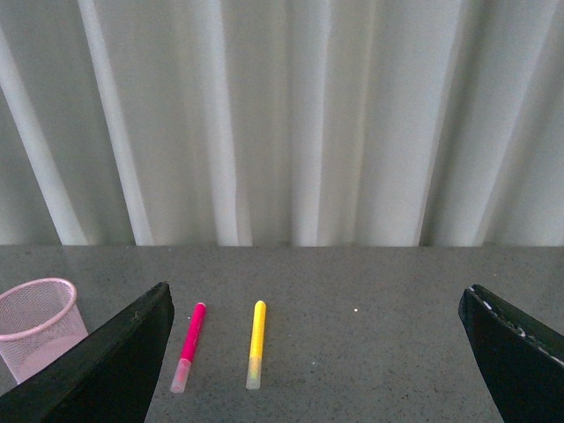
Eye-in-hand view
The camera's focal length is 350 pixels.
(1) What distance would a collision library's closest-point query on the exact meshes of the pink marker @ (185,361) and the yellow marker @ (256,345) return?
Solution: 0.068 m
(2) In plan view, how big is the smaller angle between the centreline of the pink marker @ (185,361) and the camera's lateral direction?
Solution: 88°
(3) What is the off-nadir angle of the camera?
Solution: 62°
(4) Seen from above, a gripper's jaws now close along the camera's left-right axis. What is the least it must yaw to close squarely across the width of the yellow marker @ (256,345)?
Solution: 2°
